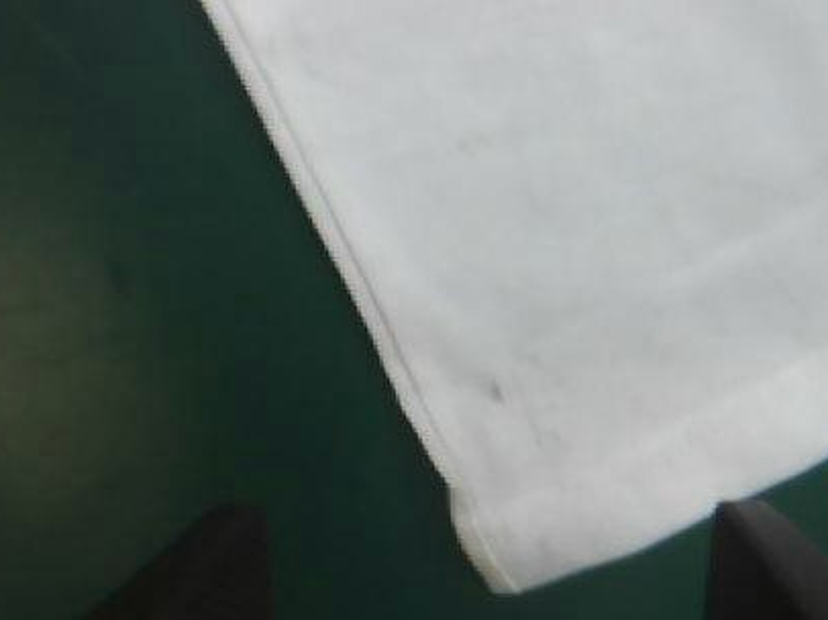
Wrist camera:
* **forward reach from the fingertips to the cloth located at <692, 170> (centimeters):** 8.6
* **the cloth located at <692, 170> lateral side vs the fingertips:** right
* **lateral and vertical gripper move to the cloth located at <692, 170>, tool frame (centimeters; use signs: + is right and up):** [3.8, 2.9]
